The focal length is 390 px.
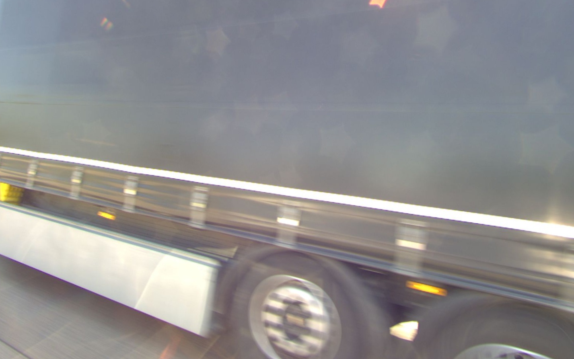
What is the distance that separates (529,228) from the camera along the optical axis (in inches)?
76.5

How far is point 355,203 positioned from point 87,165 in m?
2.66

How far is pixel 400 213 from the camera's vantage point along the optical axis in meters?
2.24

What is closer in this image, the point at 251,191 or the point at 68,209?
the point at 251,191

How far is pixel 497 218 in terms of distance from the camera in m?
2.03

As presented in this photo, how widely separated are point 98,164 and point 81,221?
4.24 ft

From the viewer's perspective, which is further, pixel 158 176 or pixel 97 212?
pixel 97 212

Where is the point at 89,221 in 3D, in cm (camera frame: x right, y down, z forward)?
(-228, 47, 440)

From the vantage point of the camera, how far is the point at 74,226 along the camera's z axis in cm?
381

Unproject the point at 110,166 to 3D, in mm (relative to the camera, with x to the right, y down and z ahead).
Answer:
(-1620, -109, 3508)

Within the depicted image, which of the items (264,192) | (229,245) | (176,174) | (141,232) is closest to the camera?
(264,192)

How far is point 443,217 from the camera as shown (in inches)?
84.6

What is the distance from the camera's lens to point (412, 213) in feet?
7.25

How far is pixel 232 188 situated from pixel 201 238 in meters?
0.95

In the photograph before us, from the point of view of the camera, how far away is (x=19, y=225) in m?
4.75

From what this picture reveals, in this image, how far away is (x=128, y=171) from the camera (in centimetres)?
341

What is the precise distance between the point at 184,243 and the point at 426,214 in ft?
7.79

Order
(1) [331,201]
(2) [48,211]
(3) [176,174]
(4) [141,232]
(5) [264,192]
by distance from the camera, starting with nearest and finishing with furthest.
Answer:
(1) [331,201]
(5) [264,192]
(3) [176,174]
(4) [141,232]
(2) [48,211]

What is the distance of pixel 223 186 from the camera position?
9.46 feet

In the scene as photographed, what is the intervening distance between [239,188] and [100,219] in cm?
241

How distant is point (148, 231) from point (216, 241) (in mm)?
900

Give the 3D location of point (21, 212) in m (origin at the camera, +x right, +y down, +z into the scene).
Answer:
(-3.31, 0.40, 4.70)
